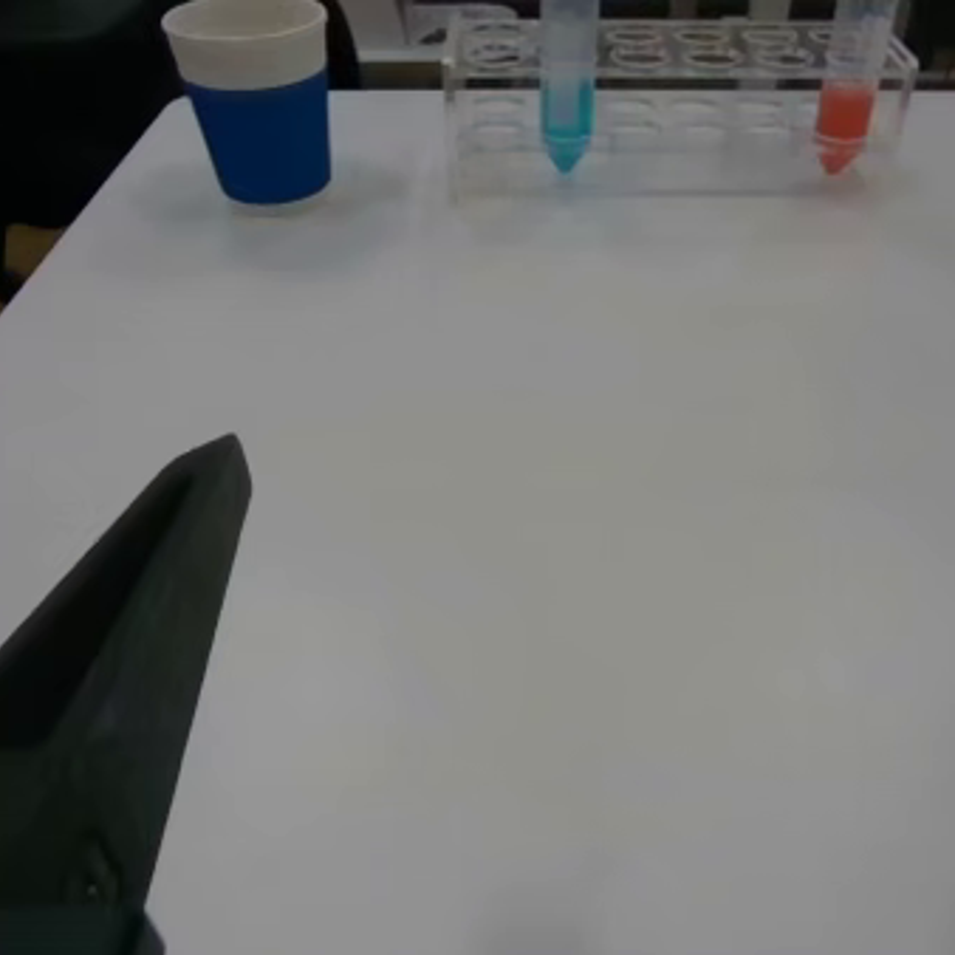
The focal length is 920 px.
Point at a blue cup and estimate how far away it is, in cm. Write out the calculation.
Pixel: (247, 43)
Edges: (192, 106), (325, 103)
Span in the image = sqrt((325 - 192)^2 + (106 - 103)^2) = 133 px
Actual span: about 6.4 cm
Distance from the camera = focal length * actual span / span in the image = 920 * 6.4 / 133 = 44.3 cm
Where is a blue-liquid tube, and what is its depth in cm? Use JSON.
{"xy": [560, 60], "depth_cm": 45.0}
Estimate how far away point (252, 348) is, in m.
0.393
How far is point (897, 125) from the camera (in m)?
0.500
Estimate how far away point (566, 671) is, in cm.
27.2
